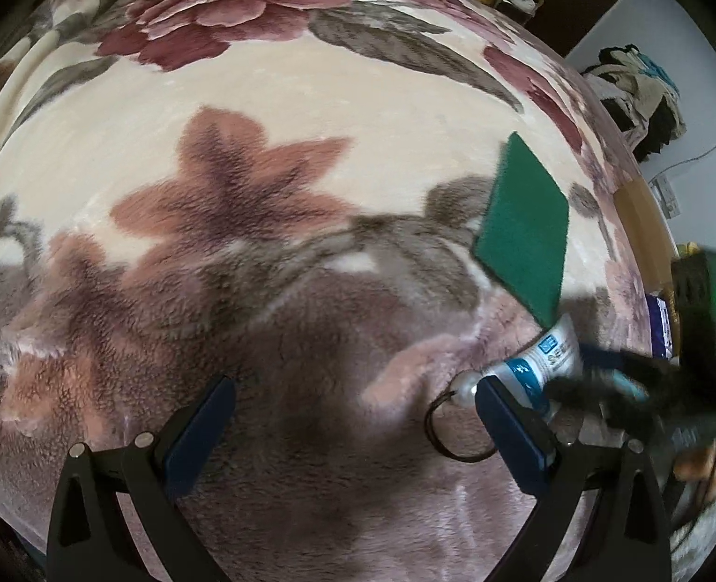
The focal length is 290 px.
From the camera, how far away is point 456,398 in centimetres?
15.6

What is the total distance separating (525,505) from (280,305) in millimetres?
208

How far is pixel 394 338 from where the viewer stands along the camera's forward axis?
150mm

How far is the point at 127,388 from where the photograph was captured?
0.331 ft

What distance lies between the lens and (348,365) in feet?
0.465

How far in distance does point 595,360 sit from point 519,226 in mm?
124

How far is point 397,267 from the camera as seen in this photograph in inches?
6.20

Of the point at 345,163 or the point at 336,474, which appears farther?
the point at 345,163

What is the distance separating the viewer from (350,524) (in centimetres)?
11.3

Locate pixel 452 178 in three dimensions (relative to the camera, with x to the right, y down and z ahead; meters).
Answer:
(0.069, -0.082, 0.191)

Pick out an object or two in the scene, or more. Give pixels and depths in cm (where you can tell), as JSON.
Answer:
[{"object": "floral plush blanket", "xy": [275, 124], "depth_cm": 18.2}, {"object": "pearl-beaded black hair tie", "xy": [458, 424]}]

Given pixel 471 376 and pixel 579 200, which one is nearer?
pixel 471 376

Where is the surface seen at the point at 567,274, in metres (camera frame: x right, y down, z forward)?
(0.190, -0.016, 0.211)

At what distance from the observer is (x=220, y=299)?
0.432 ft

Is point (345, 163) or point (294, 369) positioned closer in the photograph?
point (294, 369)

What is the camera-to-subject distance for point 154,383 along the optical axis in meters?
0.108

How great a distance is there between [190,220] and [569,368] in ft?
0.892

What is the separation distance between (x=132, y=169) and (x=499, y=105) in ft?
1.185
